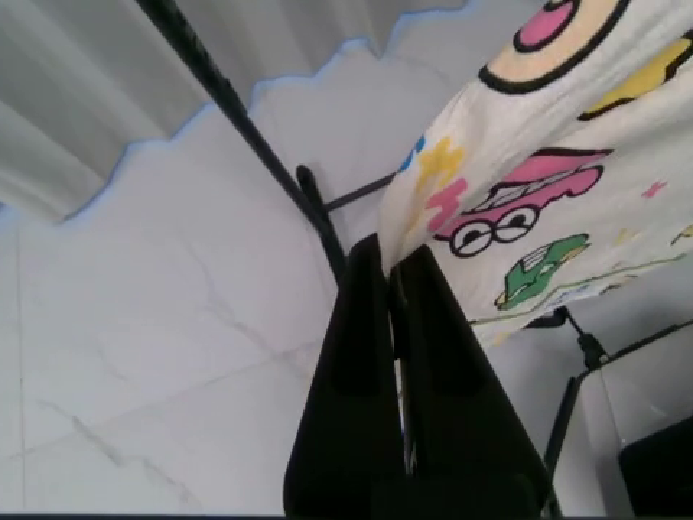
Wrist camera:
Please report the distance between the lens and pixel (44, 423). I need it in centimetres.
Answer:
About 104.6 centimeters
What's the range from the camera to pixel (75, 283)? I need it in centimetres.
Answer:
About 115.8 centimeters
depth from camera for pixel (172, 334)
I need it in centimetres.
Answer:
About 106.5 centimeters
I'd like the distance from the camera to pixel (129, 338). I need it in centimetres.
Answer:
About 108.2 centimeters
